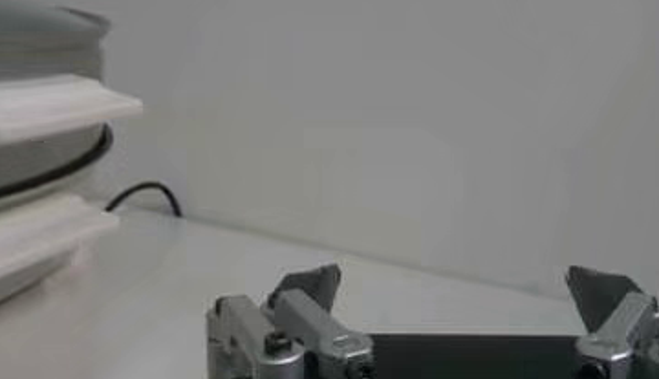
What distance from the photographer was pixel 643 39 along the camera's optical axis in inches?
18.00

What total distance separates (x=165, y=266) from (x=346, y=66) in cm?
24.4

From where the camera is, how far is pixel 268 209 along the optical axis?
64.5 cm

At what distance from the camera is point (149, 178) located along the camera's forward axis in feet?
2.264

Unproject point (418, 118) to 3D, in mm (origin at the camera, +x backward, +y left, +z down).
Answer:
(-554, -84, -67)

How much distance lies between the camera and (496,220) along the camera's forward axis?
0.553 meters

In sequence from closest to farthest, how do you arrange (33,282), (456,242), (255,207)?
(33,282), (456,242), (255,207)

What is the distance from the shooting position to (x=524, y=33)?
19.45 inches

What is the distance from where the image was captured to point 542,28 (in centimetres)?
48.7

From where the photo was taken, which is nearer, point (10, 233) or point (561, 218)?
point (10, 233)

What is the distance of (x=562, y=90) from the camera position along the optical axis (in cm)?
49.5

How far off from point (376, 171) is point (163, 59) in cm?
25.1

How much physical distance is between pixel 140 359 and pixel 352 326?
0.154 metres

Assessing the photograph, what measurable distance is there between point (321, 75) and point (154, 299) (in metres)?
0.243

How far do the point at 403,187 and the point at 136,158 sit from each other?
0.301 meters

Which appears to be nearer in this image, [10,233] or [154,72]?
[10,233]

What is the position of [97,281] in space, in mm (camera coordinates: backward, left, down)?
(-544, 189, 74)

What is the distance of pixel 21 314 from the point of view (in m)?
0.338

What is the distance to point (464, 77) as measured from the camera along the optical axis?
52.7 cm

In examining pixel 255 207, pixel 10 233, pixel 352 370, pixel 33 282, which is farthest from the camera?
pixel 255 207

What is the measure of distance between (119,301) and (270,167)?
18.9 centimetres

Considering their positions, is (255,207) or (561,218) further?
(255,207)

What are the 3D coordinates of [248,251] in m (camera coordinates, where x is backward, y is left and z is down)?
(-0.612, 0.076, 0.059)
